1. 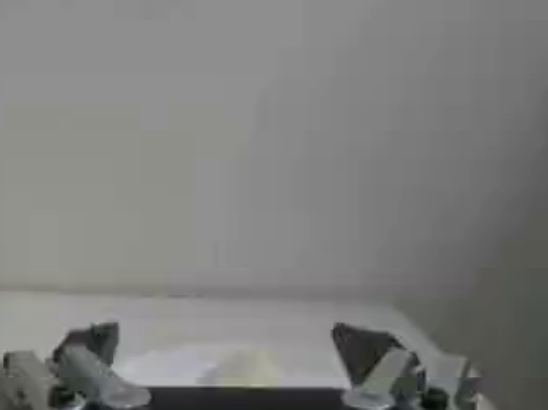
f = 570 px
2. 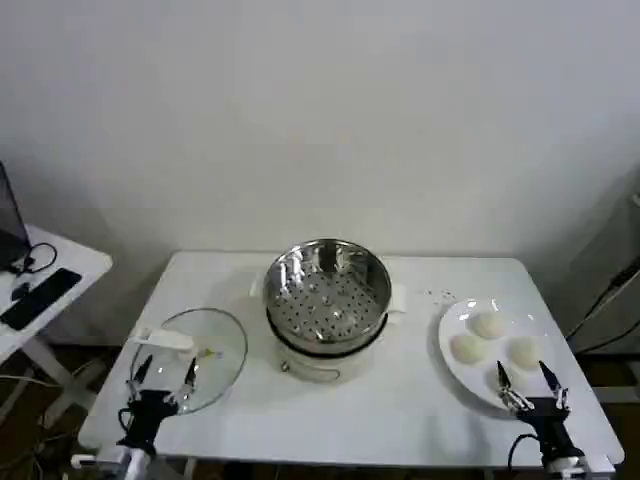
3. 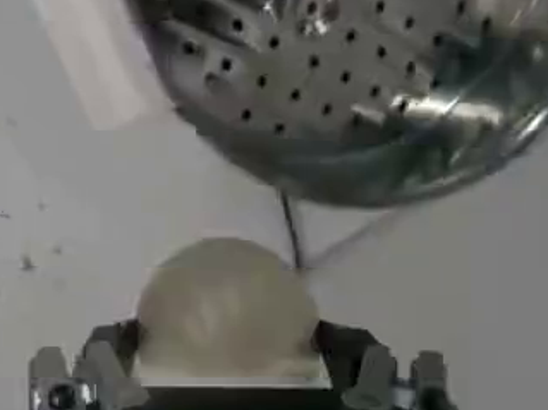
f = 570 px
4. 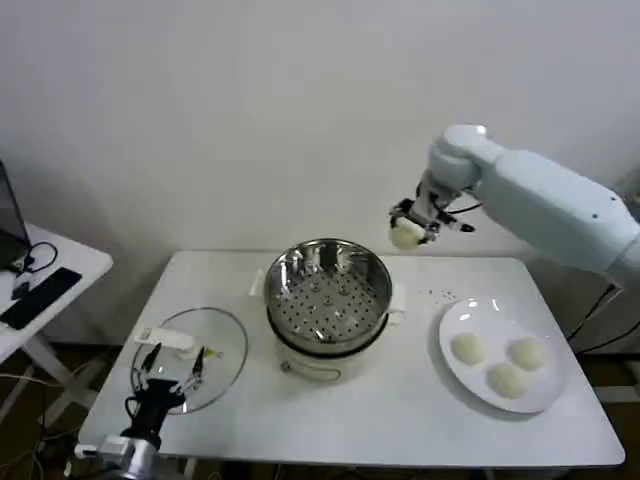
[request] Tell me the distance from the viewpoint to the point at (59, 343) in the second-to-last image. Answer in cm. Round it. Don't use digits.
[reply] fifty-four centimetres
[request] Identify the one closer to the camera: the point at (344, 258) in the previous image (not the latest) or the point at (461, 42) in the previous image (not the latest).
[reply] the point at (461, 42) in the previous image (not the latest)
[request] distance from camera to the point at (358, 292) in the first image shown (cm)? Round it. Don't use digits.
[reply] seventy-two centimetres
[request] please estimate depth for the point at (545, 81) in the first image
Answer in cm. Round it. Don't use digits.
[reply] seventy centimetres
